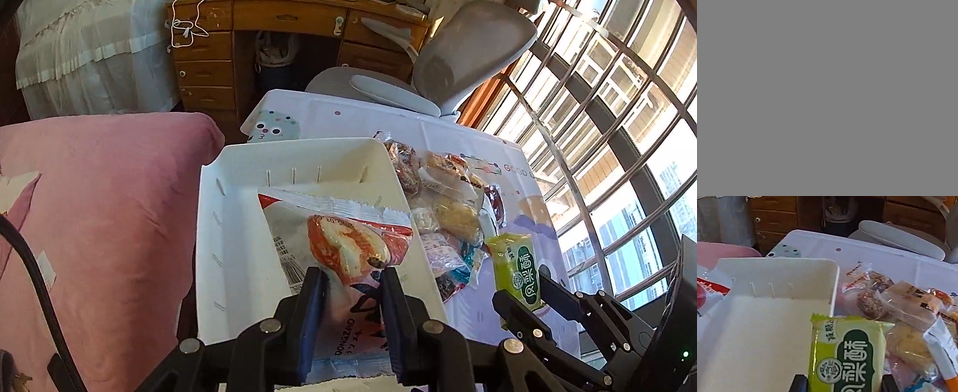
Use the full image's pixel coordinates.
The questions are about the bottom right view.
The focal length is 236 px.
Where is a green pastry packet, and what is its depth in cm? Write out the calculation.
Location: (848, 374)
Edges: (808, 371), (883, 376)
Size in pixels = sqrt((883 - 808)**2 + (376 - 371)**2) = 75 px
True size ~ 3.8 cm
Depth = focal length * true size / size in pixels = 236 * 3.8 / 75 = 12.0 cm
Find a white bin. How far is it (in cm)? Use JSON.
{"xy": [750, 339], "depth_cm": 36.5}
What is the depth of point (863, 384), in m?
0.113
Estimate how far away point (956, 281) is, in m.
0.483
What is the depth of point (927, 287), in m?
0.461
